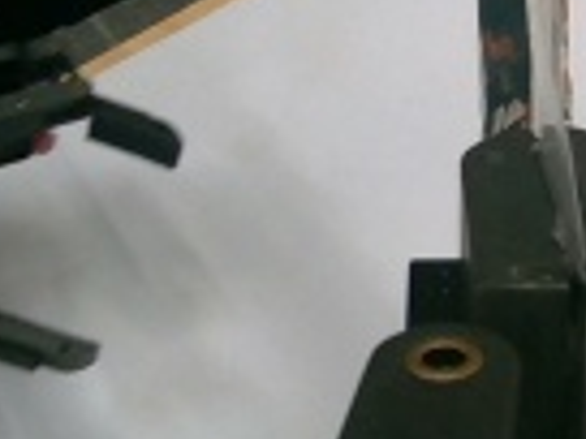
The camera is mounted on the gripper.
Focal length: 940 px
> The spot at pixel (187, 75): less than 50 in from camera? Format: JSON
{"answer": true}
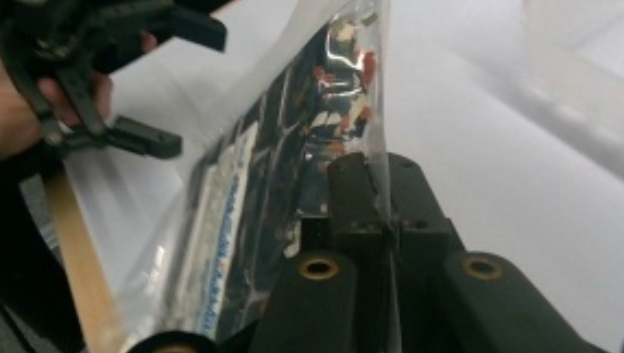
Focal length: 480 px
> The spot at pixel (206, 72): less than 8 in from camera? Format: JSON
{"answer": false}
